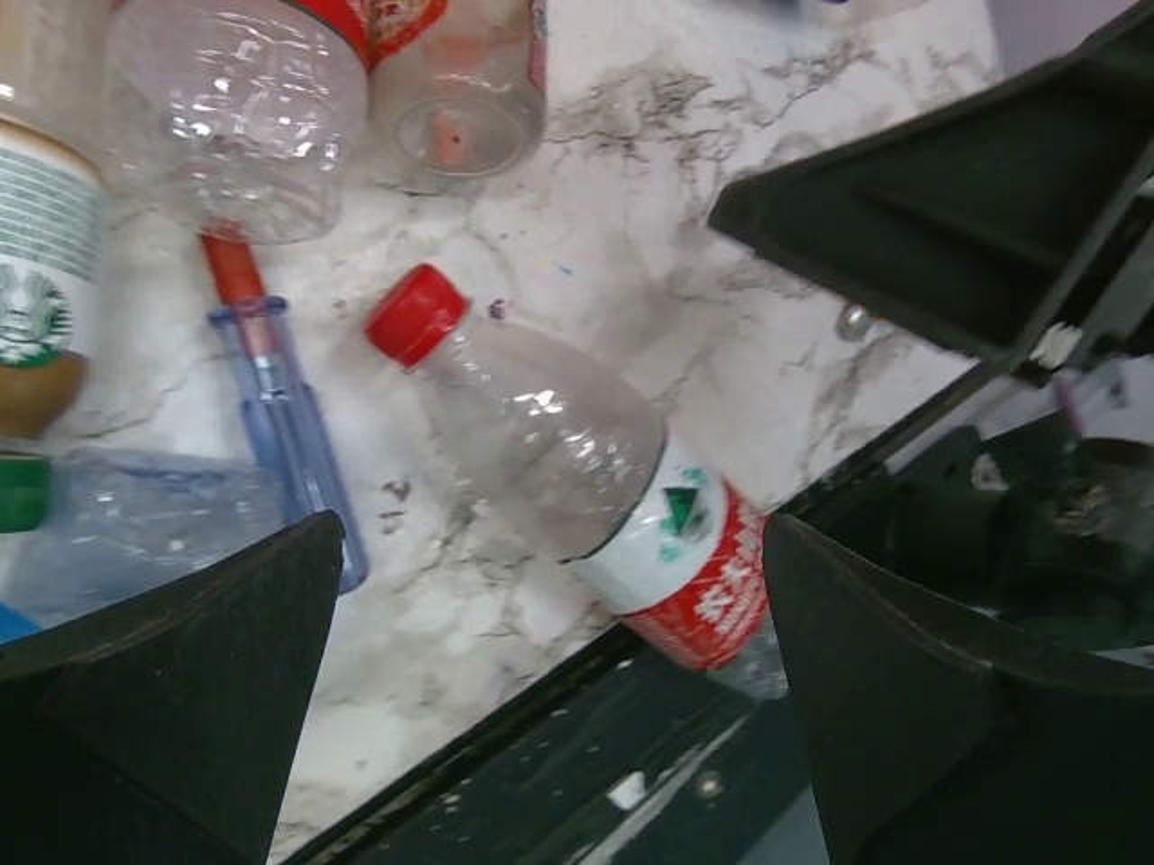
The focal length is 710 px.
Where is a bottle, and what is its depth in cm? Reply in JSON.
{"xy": [547, 431], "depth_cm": 24.3}
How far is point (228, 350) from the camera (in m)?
0.219
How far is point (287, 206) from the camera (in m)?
0.192
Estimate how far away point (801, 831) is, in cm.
35.7
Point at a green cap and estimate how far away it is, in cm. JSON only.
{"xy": [26, 476], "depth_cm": 16.7}
